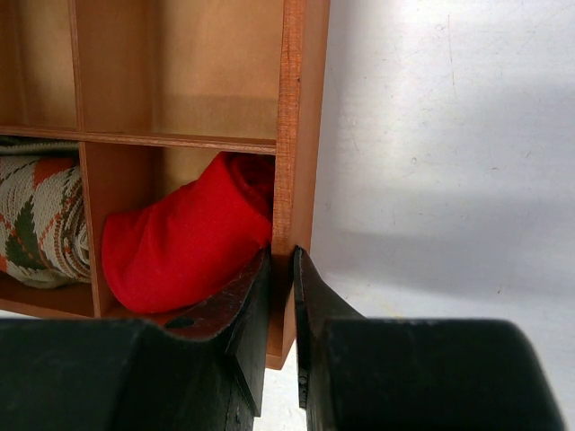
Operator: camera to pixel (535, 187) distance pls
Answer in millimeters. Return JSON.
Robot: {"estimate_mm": 150}
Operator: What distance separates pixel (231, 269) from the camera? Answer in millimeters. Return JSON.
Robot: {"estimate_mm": 141}
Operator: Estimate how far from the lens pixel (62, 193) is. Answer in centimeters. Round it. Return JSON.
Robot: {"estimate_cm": 15}
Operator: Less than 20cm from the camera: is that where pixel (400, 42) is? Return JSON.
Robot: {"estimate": true}
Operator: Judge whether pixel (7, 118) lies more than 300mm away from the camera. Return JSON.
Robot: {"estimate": false}
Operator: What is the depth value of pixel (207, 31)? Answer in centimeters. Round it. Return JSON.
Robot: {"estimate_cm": 16}
